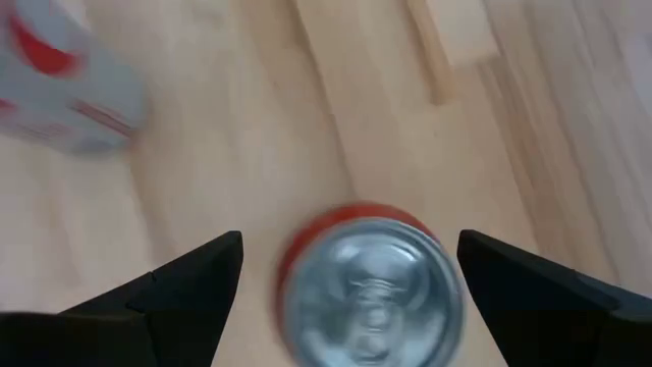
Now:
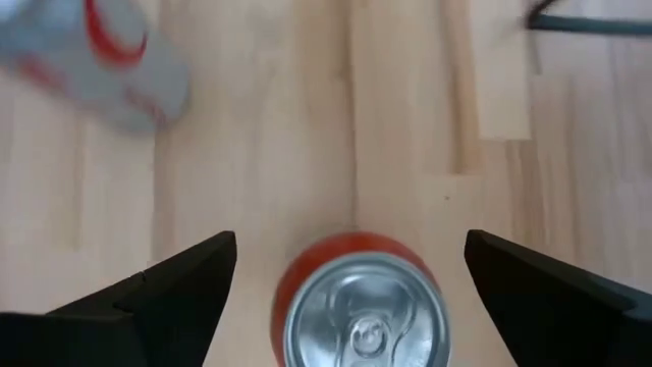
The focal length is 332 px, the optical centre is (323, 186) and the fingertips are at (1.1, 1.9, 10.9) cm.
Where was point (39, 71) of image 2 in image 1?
out of view
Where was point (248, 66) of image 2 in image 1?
[199, 57]
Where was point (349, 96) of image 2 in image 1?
[311, 62]
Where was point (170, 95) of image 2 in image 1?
[128, 104]
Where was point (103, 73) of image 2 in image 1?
[46, 88]
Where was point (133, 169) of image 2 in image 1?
[108, 189]
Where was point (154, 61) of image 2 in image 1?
[99, 68]
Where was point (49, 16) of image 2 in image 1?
out of view
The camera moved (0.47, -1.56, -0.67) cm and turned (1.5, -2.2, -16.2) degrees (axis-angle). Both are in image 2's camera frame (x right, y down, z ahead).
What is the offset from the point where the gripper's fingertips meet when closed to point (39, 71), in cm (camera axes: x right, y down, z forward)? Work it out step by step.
Match in image 1: out of view, so can't triangulate
Depth by eye ≈ 12.5 cm
Right of the camera ≈ -10.9 cm
Down from the camera ≈ -4.4 cm
Offset = (right, down, depth) - fingertips = (-10.9, -4.4, 12.5) - (1.1, 1.9, 10.9) = (-12.0, -6.3, 1.6) cm
If I closed now, would that point be between the fingertips? no
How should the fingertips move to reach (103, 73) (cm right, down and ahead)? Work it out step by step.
Match in image 1: (46, 88)
Lens distortion: small
Without the rotation = (46, 88) rotated by (-1.5, 2.2, 16.2) degrees = (105, 31)
Shift in y = 31 - 73 = -42 px
Pixels from centre = 31 - 186 = -155 px
Depth = (focal length · move down - pixels from centre · move ahead) / shift = (332 · (-1.56) - (-155) · (-0.67)) / (-42) = (-517.92 - 103.85) / (-42) = -621.77 / (-42) = 14.8 cm
Right of the camera ≈ -10.0 cm
Down from the camera ≈ -5.1 cm
Offset = (right, down, depth) - fingertips = (-10.0, -5.1, 14.8) - (1.1, 1.9, 10.9) = (-11.1, -7.0, 3.9) cm
If I closed now, would that point be between the fingertips? no
